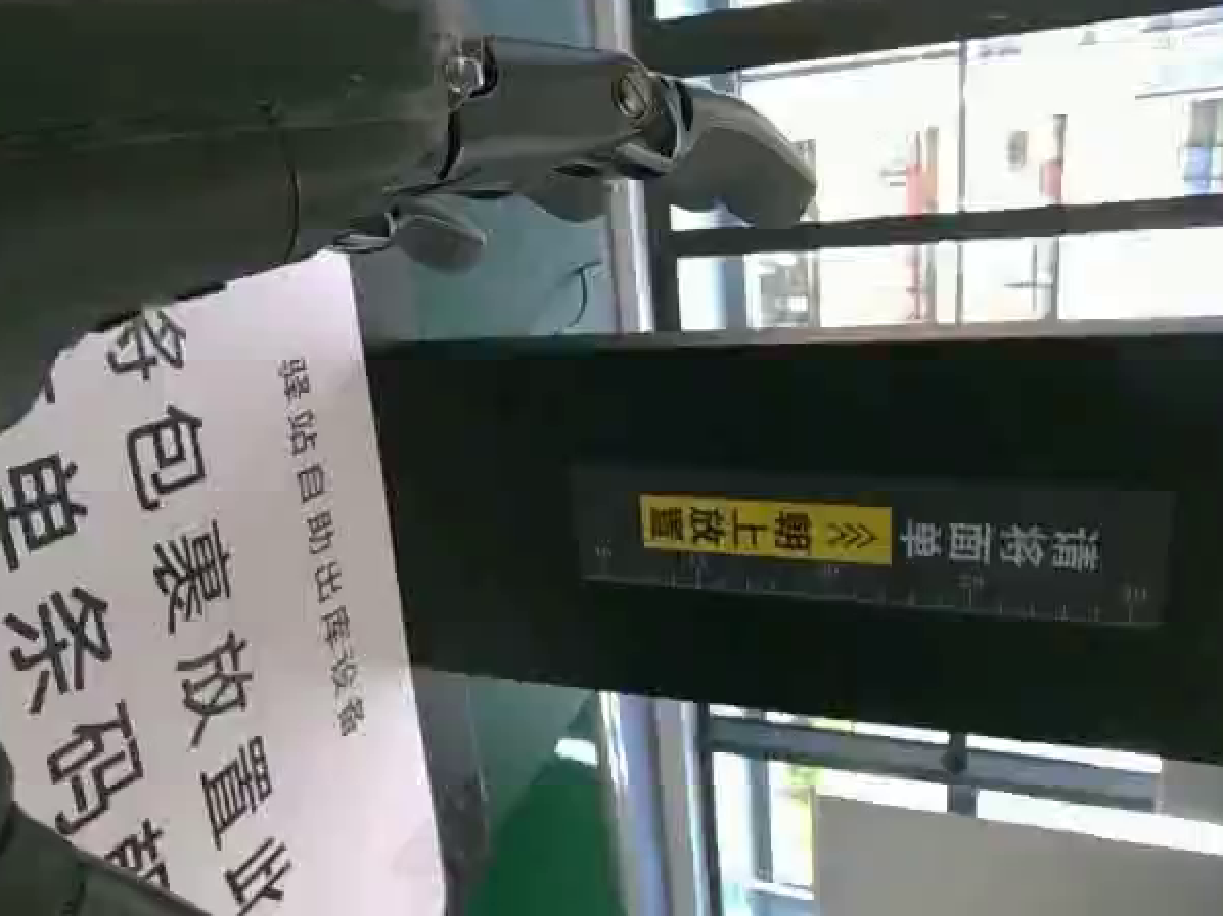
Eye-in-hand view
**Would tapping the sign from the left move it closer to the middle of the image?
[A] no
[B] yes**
A

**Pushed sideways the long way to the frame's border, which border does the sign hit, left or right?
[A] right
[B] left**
B

